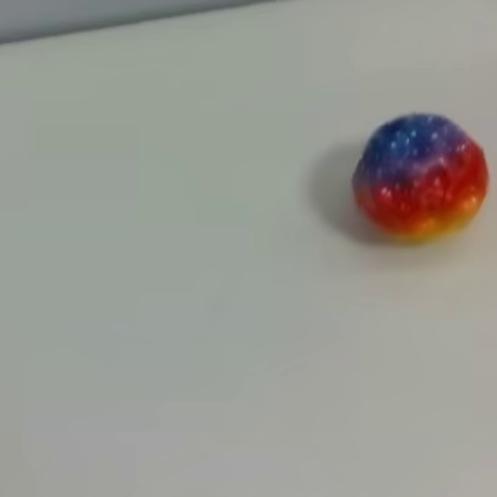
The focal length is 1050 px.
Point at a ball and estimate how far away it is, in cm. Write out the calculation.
Location: (421, 175)
Opposite edges: (371, 135), (468, 221)
Size in pixels = √((468 - 371)² + (221 - 135)²) = 130 px
True size ≈ 6.5 cm
Distance from the camera = focal length · true size / size in pixels = 1050 · 6.5 / 130 = 52.5 cm
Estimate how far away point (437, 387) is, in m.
0.52
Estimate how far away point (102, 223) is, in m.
0.62
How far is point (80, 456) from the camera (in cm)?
53.3
